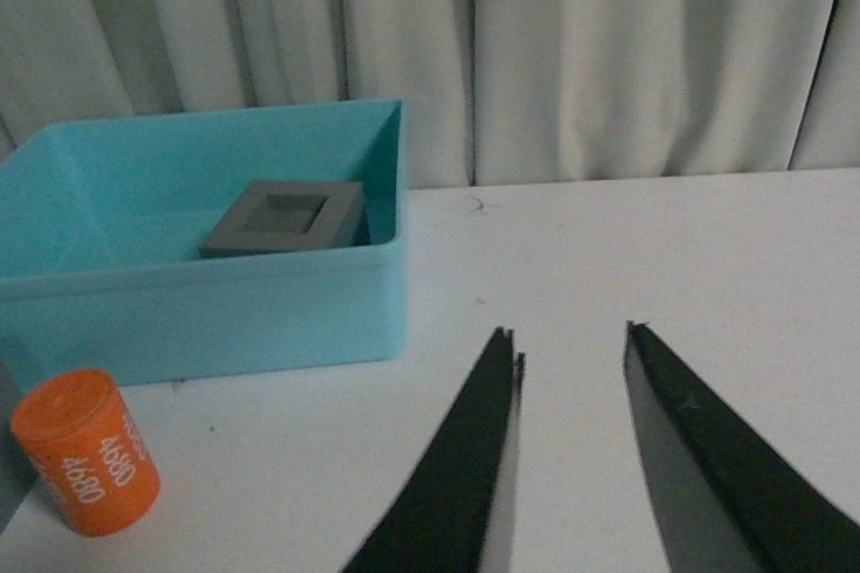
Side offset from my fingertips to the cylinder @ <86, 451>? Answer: Left: 8.1 in.
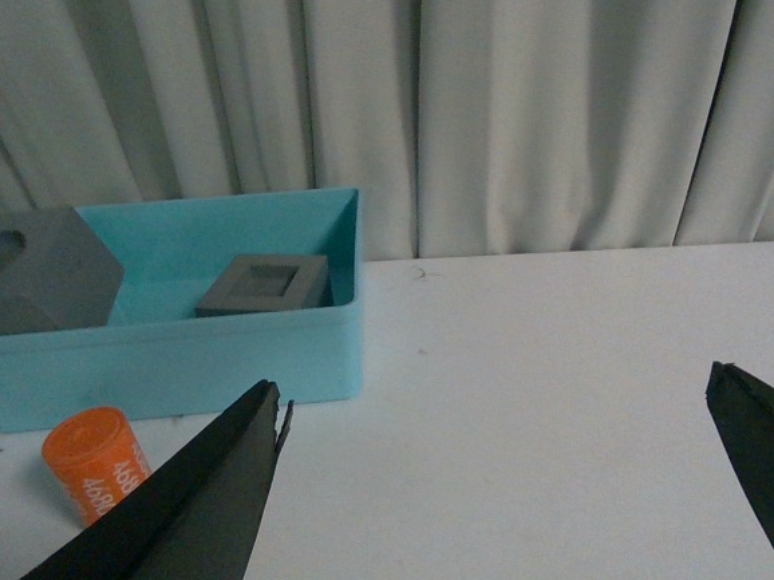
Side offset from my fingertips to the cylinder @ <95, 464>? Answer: Left: 8.1 in.
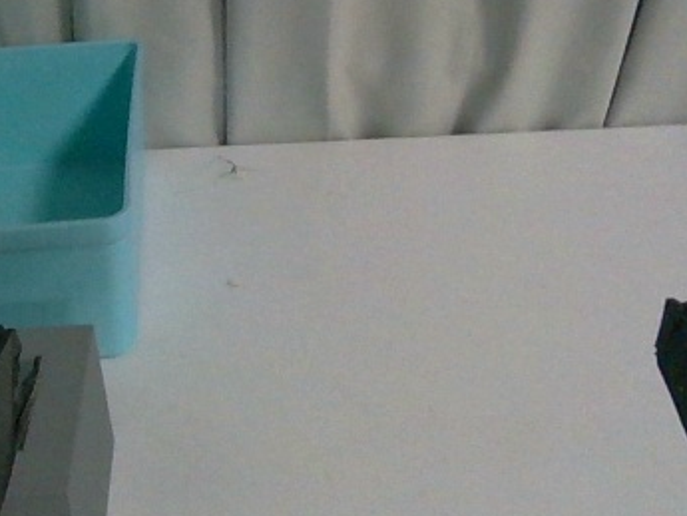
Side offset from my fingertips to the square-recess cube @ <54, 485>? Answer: Left: 3.1 in.
